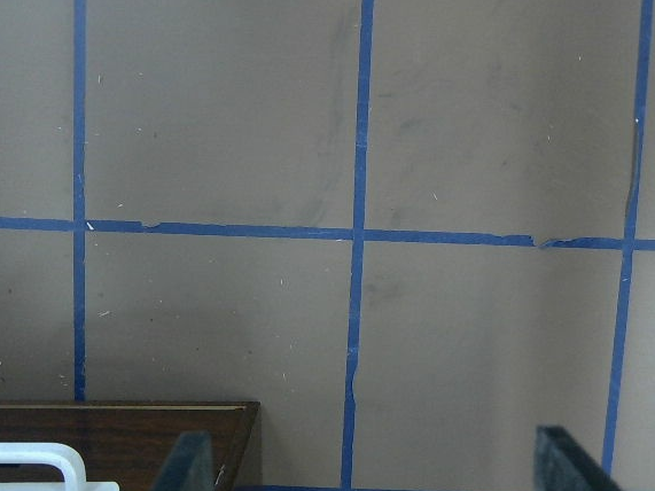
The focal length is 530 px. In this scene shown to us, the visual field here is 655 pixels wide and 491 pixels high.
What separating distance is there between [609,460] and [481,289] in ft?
0.66

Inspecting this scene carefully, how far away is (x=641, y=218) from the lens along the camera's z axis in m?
0.46

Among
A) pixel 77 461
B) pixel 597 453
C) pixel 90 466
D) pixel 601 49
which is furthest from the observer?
pixel 597 453

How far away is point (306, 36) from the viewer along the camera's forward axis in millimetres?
449

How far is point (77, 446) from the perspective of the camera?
39.7 centimetres

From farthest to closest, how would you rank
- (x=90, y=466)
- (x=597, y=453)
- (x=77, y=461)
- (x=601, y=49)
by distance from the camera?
(x=597, y=453) > (x=601, y=49) > (x=90, y=466) > (x=77, y=461)

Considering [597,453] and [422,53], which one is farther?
[597,453]

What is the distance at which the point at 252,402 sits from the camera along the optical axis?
18.82 inches

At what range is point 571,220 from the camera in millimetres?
464

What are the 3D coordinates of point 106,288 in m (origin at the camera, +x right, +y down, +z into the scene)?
(-0.195, 0.038, 0.470)

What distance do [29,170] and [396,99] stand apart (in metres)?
0.32

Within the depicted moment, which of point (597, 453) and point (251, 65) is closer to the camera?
point (251, 65)

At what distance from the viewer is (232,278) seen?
1.540ft

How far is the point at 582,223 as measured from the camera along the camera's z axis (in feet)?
1.52

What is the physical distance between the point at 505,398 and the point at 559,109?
25.8 centimetres

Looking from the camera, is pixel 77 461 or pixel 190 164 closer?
pixel 77 461

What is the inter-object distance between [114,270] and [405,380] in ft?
0.91

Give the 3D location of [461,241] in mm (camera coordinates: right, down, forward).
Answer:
(117, -3, 466)

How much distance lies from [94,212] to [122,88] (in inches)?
4.29

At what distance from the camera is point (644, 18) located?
1.468ft

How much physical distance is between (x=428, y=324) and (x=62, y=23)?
406mm

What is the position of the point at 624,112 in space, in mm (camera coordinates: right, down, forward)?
(254, -114, 455)

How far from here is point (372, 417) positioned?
1.579 feet
